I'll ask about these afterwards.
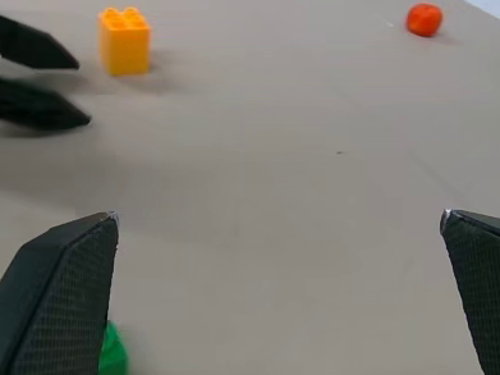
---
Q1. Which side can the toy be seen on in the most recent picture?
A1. Left

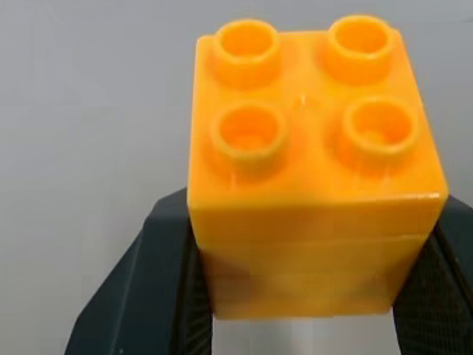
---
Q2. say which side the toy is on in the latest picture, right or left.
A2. Right

